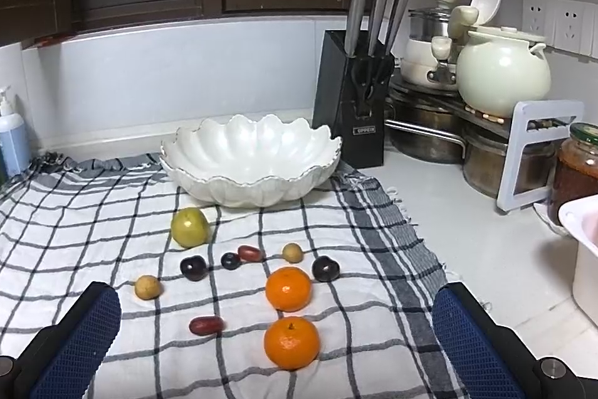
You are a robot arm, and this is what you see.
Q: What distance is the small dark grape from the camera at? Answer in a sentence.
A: Looking through the camera, the small dark grape is about 423 millimetres away.
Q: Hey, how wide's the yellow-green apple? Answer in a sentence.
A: The yellow-green apple is approximately 48 millimetres in width.
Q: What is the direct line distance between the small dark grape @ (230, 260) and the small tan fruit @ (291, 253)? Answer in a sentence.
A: The vector from the small dark grape to the small tan fruit has a length of 69 millimetres.
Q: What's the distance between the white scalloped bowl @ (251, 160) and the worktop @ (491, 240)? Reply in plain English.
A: Straight-line distance, the white scalloped bowl to the worktop: 420 millimetres.
